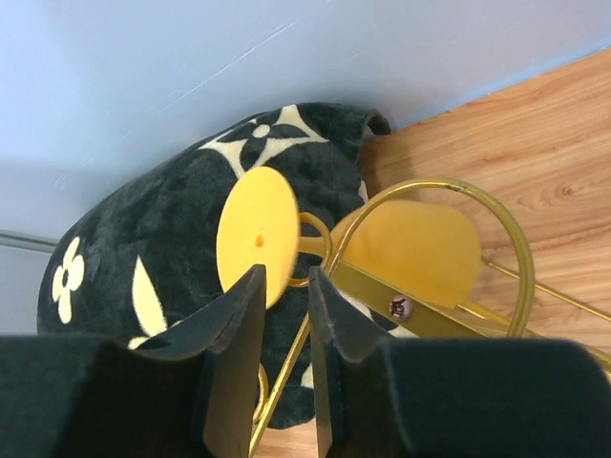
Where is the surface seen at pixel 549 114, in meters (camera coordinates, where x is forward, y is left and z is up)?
(0.430, -0.289, 0.132)

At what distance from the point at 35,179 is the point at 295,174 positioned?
1.677ft

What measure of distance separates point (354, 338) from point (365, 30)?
38.7 centimetres

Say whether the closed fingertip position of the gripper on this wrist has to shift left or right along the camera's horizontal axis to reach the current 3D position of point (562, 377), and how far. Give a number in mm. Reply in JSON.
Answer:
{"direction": "right", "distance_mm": 29}

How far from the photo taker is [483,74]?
454mm

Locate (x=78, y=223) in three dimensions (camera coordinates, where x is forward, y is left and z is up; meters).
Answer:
(0.584, 0.355, 0.004)

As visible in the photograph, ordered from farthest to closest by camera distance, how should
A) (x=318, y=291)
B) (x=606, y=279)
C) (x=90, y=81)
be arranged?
(x=90, y=81)
(x=606, y=279)
(x=318, y=291)

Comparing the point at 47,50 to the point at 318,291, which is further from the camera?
the point at 47,50

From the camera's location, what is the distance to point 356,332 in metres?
0.081

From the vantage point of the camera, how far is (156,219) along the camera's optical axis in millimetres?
413

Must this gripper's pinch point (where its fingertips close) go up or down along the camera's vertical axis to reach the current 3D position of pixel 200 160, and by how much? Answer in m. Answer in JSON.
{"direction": "up", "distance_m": 0.095}

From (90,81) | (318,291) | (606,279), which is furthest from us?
(90,81)

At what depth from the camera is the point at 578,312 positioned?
0.371 metres

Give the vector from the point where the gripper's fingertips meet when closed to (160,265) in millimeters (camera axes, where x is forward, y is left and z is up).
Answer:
(246, 145, -22)

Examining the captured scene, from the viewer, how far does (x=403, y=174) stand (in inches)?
20.61

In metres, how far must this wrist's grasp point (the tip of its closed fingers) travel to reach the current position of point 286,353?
0.232

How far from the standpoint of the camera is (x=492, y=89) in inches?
18.64

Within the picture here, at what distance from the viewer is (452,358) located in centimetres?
3.2

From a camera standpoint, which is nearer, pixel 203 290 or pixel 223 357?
pixel 223 357

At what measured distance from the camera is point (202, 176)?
41.0 cm

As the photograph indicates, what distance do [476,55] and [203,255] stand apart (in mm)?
379

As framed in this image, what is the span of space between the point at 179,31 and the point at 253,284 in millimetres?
353

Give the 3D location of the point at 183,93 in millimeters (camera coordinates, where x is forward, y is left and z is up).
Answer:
(462, 148, 167)

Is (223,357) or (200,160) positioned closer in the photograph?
(223,357)

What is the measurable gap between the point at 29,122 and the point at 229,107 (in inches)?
10.81

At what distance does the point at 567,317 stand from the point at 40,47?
612 mm

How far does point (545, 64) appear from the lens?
1.440 ft
